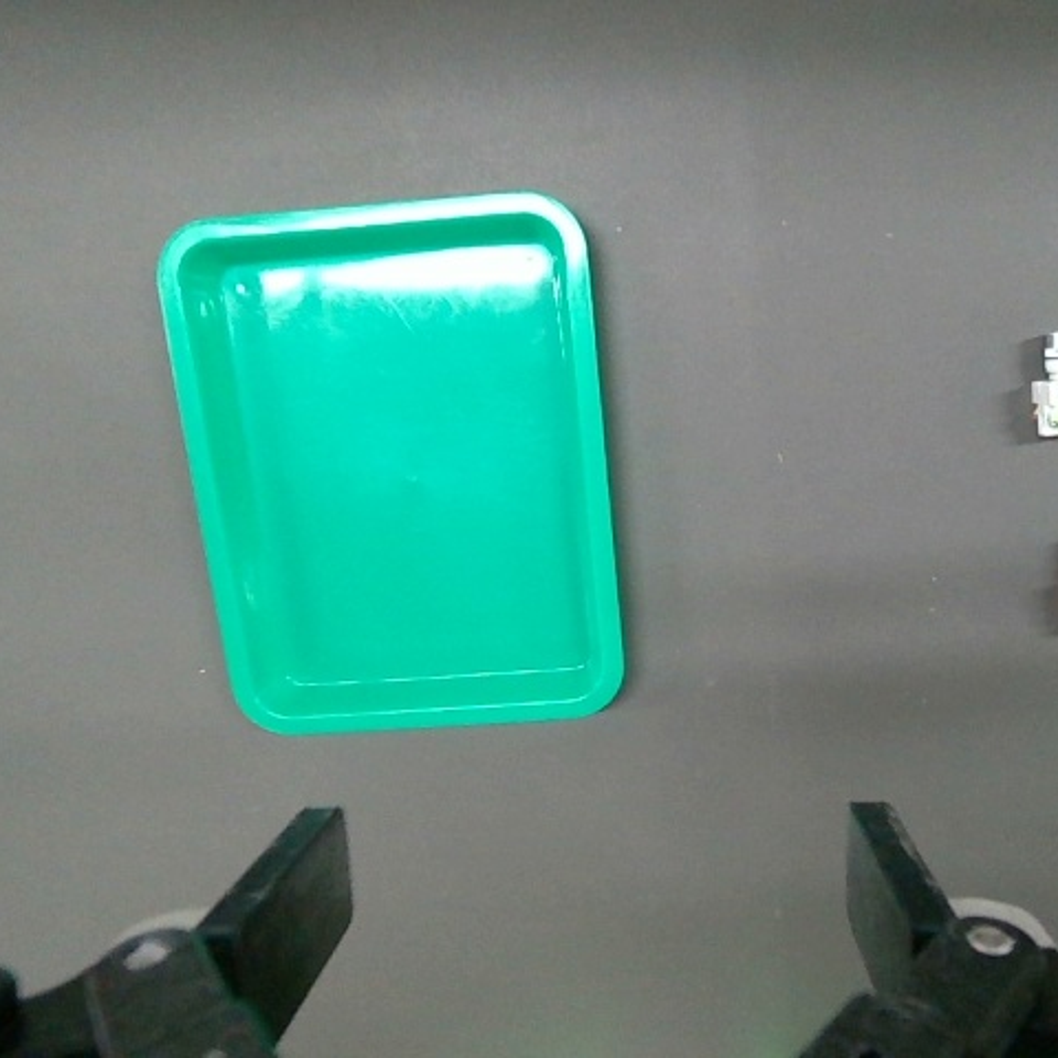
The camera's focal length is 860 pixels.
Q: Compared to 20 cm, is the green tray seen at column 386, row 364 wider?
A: Yes
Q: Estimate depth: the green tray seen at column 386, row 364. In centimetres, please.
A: 54.8 cm
